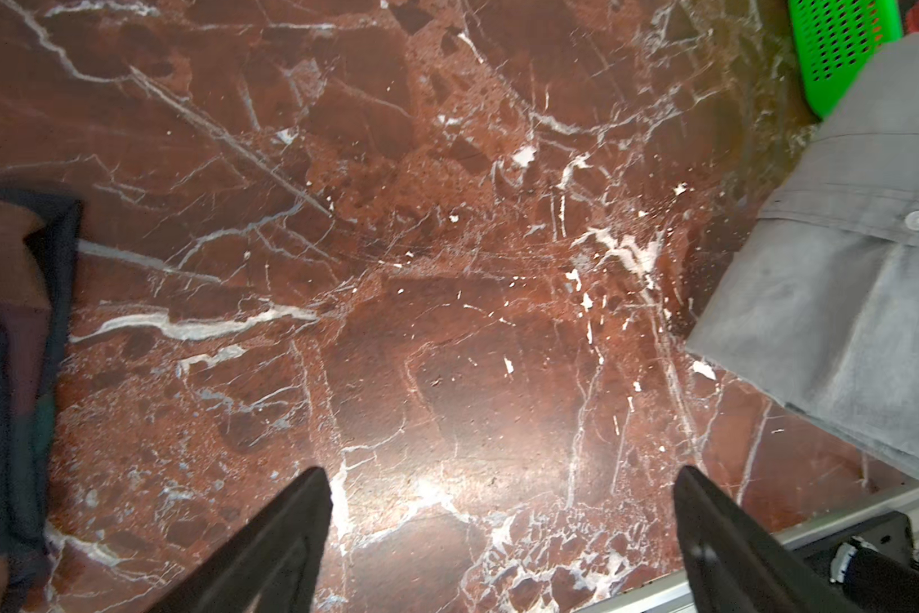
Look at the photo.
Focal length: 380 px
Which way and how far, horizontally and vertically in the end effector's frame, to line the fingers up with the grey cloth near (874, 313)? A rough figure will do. Right by 22 cm; down by 3 cm
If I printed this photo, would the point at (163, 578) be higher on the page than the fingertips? No
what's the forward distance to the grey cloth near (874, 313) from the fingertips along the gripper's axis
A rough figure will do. 12 cm
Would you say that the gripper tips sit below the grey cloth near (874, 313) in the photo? Yes
